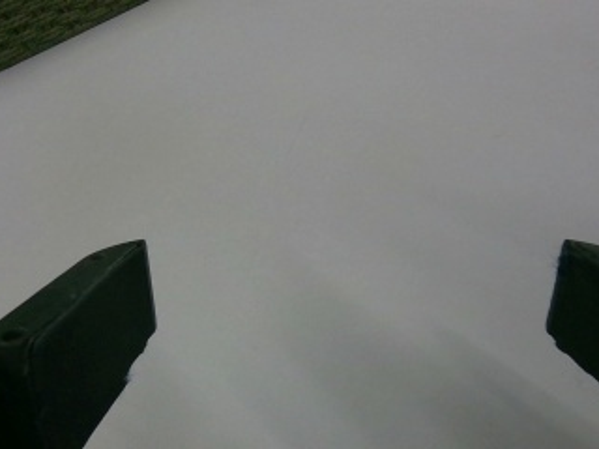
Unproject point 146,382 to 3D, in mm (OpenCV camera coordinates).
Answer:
(-54, 56, 145)

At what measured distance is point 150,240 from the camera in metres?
0.19

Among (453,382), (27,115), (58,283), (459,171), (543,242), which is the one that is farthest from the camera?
(27,115)

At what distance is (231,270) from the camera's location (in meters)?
0.17

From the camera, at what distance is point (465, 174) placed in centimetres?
17.7

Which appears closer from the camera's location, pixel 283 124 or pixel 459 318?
pixel 459 318

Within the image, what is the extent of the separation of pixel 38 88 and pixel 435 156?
0.32m

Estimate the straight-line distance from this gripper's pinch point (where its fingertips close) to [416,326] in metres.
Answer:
0.05

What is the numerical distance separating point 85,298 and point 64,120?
0.887 ft

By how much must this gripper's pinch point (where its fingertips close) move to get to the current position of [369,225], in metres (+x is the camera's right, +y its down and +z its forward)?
(0.017, -0.006, 0.058)

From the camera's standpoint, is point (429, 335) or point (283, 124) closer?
point (429, 335)

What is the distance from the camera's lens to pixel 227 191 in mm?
203

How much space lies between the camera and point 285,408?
5.08 inches

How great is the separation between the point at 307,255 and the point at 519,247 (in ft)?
0.26

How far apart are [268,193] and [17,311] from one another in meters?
0.14

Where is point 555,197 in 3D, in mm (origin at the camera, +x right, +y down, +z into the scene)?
(102, -11, 159)

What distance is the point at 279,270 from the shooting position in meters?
0.17

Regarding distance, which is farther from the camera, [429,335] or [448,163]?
[448,163]

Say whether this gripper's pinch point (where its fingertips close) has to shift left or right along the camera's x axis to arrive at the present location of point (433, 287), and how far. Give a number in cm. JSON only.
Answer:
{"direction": "right", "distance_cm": 3.6}

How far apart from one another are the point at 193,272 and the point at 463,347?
10.9 centimetres

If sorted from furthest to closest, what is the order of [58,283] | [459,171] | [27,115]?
[27,115], [459,171], [58,283]

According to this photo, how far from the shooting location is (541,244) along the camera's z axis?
0.480 feet

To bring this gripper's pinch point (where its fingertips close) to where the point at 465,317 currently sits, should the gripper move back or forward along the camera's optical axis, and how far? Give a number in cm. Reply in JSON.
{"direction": "forward", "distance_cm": 2.3}

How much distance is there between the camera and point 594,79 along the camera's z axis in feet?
0.66

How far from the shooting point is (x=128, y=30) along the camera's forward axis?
1.258ft

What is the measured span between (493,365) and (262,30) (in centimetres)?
29.3

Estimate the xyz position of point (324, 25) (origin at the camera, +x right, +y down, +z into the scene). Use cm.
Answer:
(1.9, -15.1, 30.5)
